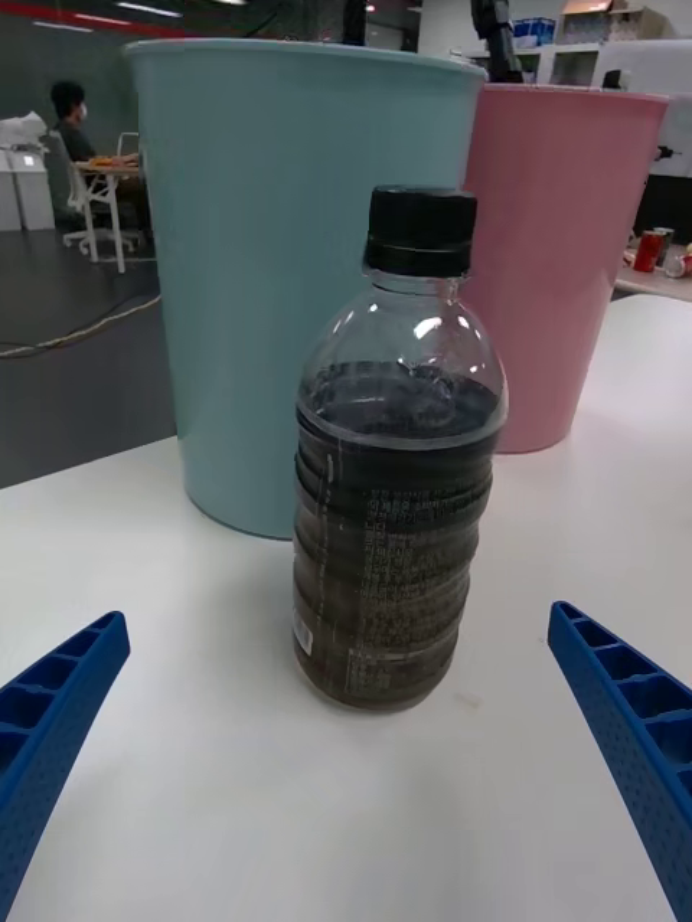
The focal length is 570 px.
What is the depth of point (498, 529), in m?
0.331
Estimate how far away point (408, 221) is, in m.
0.150
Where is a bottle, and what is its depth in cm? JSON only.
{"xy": [394, 474], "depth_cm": 16.5}
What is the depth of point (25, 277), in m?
4.185
